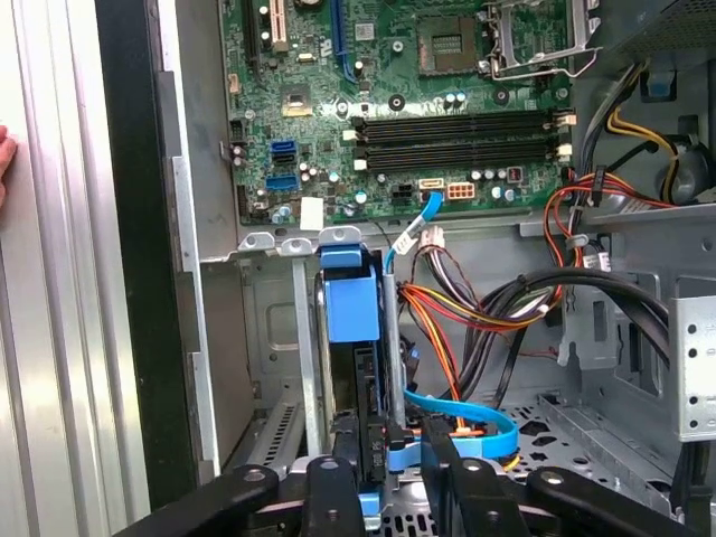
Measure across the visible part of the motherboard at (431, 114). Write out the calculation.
Real span ≈ 24.5 cm
Endpoints: (228, 114), (572, 114)
Span in pixels = 572 − 228 = 344 px
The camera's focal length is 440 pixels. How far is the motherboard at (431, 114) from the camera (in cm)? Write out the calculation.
Distance = focal length × real span ÷ span in pixels = 440 × 24.5 ÷ 344 = 31.3 cm
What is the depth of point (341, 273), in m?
0.187
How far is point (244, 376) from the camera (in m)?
0.320
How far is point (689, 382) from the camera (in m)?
0.185
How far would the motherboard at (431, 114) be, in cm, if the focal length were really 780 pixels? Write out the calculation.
Distance = focal length × real span ÷ span in pixels = 780 × 24.5 ÷ 344 = 55.6 cm
